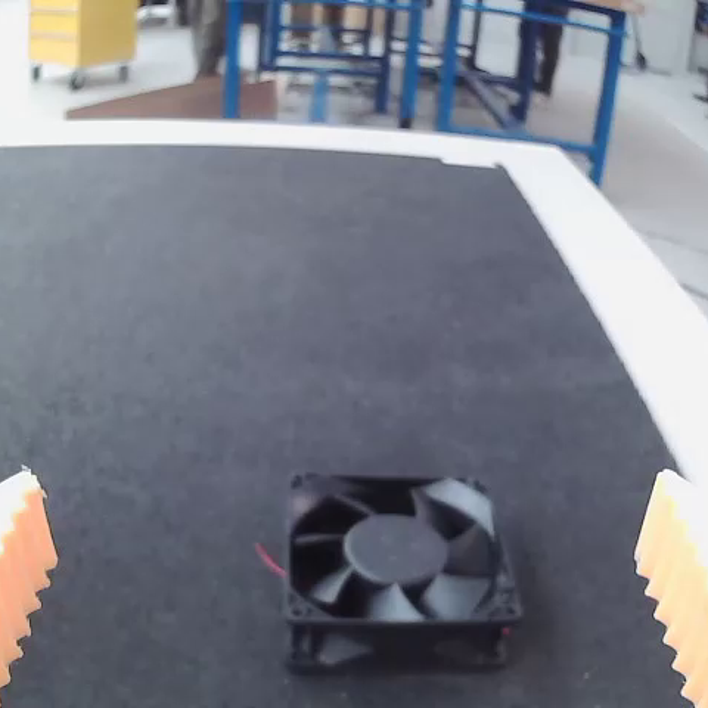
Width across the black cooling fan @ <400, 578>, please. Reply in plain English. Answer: A grasp on the black cooling fan @ <400, 578> requires a jaw opening of about 9.2cm.
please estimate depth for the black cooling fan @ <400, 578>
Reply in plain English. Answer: Along the camera's viewing axis, the black cooling fan @ <400, 578> is 32.0cm out.
